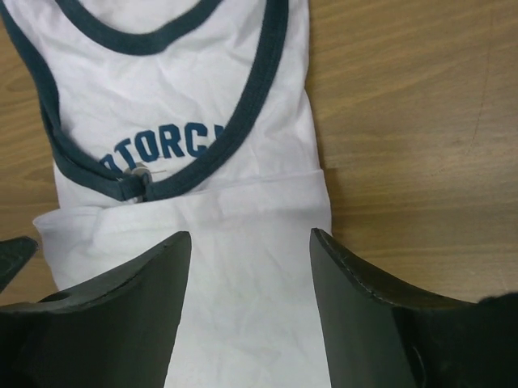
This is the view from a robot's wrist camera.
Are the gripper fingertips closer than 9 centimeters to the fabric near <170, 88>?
No

